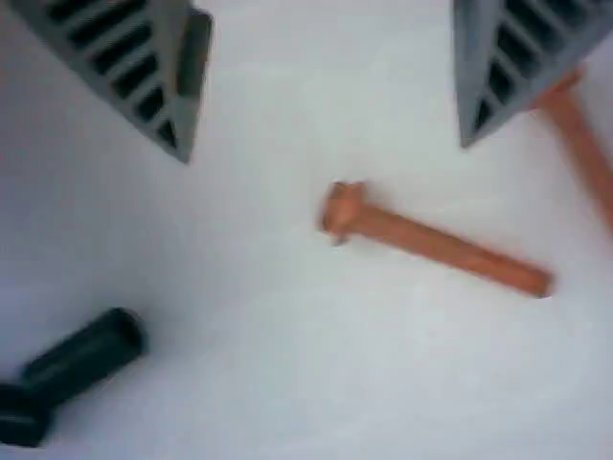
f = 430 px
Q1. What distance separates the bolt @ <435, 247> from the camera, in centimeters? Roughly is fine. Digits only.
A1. 26

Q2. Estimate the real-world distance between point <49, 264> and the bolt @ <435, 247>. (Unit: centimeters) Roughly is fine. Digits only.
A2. 24

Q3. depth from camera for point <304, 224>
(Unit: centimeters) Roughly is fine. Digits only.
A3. 28

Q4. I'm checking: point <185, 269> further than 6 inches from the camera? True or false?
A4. True.

